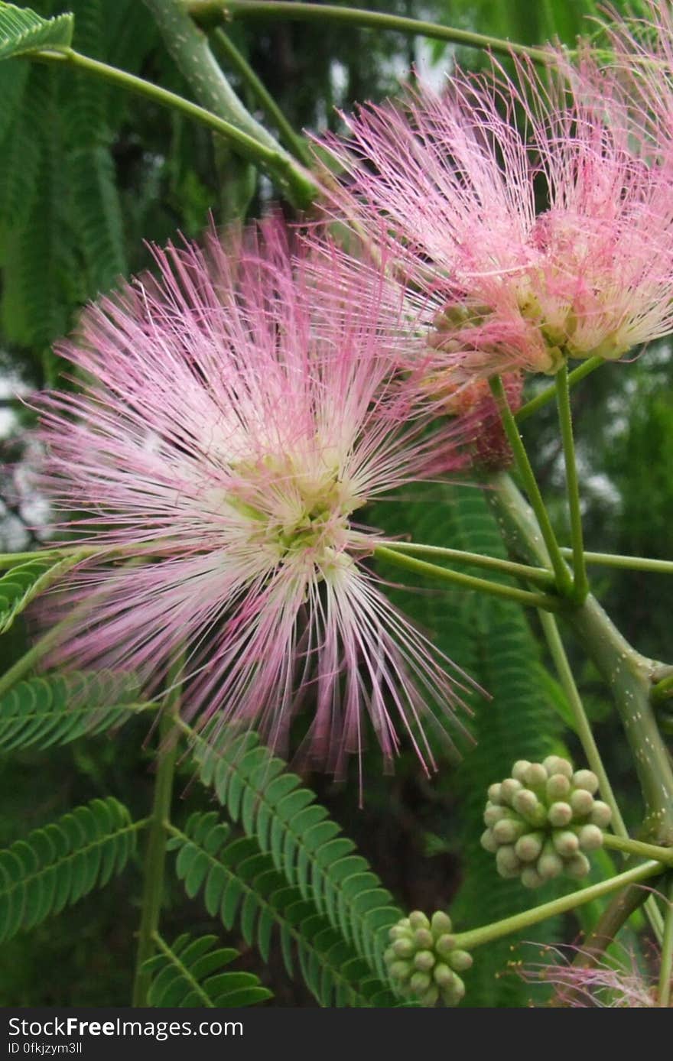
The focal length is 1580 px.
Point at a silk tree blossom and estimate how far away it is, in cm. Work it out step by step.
Position in the image: (248, 494)
Endpoints: (188, 248), (311, 757)
Apparent size = sqrt((311 - 188)**2 + (757 - 248)**2) = 524 px
True size ~ 5.8 cm
Distance = focal length * true size / apparent size = 1580 * 5.8 / 524 = 17.5 cm
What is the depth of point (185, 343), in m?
0.18
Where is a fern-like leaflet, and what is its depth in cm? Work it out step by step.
Position in the image: (300, 839)
Endpoints: (186, 727), (385, 975)
Apparent size = sqrt((385 - 186)**2 + (975 - 727)**2) = 318 px
True size ~ 3.8 cm
Distance = focal length * true size / apparent size = 1580 * 3.8 / 318 = 18.9 cm
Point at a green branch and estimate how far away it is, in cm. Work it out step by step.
Position in the image: (157, 834)
Endpoints: (138, 1003), (180, 656)
Apparent size = sqrt((180 - 138)**2 + (1003 - 656)**2) = 350 px
True size ~ 4.3 cm
Distance = focal length * true size / apparent size = 1580 * 4.3 / 350 = 19.4 cm
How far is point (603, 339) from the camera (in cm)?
16.8
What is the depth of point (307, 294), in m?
0.17
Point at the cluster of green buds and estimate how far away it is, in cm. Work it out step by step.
Position in the image: (544, 822)
Endpoints: (502, 875), (583, 770)
Apparent size = sqrt((583 - 502)**2 + (875 - 770)**2) = 133 px
True size ~ 1.3 cm
Distance = focal length * true size / apparent size = 1580 * 1.3 / 133 = 15.4 cm
